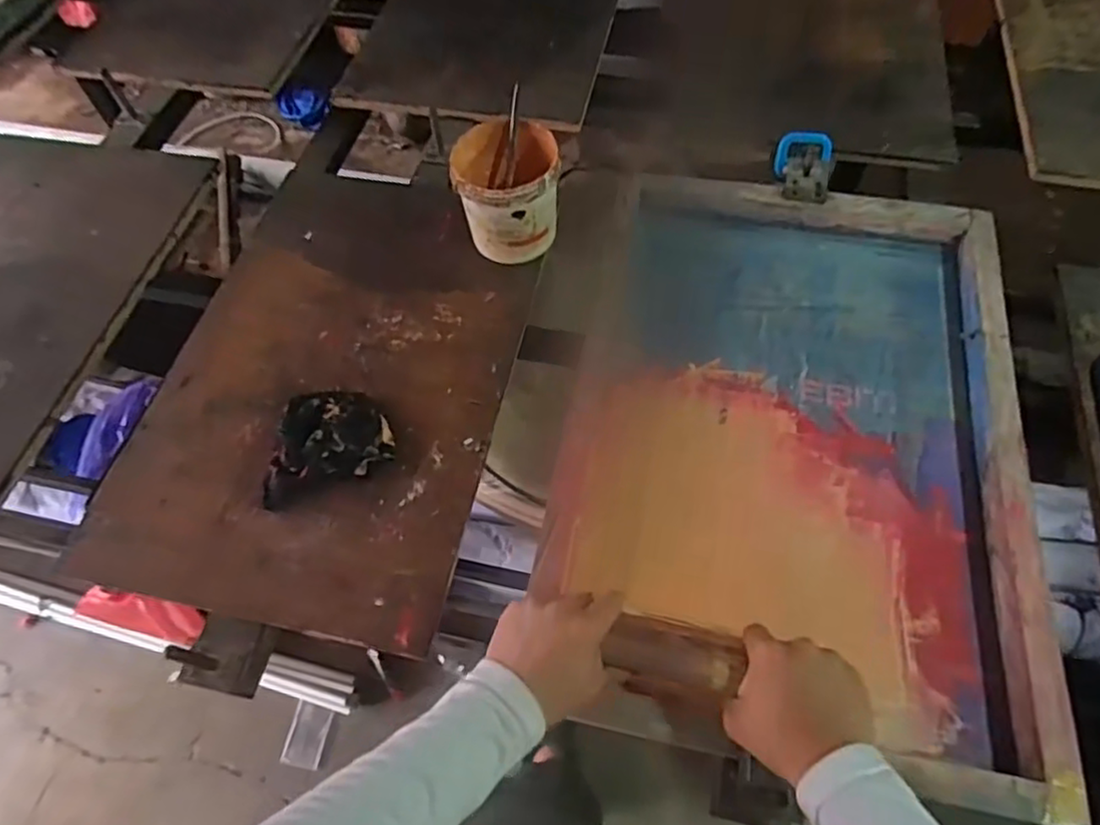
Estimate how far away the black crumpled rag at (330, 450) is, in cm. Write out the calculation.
Edges: (273, 454), (396, 454)
Actual span ≈ 13.2 cm
Span in the image = 396 - 273 = 123 px
Focal length ≈ 650 px
Distance = focal length · actual span / span in the image = 650 · 13.2 / 123 = 69.8 cm
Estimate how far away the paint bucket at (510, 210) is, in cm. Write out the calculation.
Edges: (502, 118), (502, 264)
Actual span ≈ 18.1 cm
Span in the image = 264 - 118 = 146 px
Distance = focal length · actual span / span in the image = 650 · 18.1 / 146 = 80.6 cm
